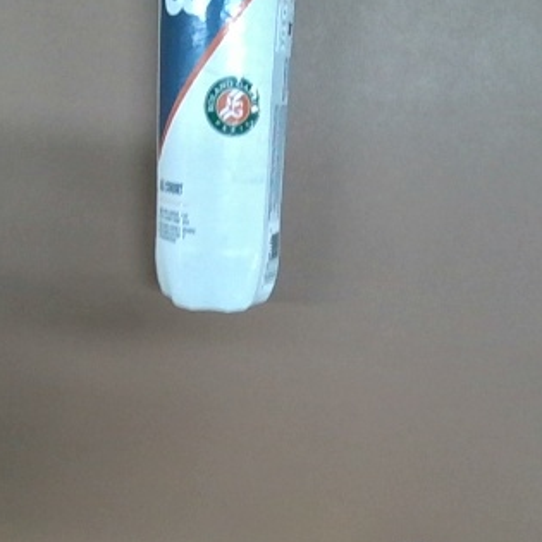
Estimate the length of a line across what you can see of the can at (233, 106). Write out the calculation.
Real span ≈ 7.0 cm
Endpoints: (159, 104), (286, 108)
Apparent span = √((286 - 159)² + (108 - 104)²) = 127 px
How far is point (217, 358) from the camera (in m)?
0.470
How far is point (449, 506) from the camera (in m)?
0.501
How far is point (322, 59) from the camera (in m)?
0.407
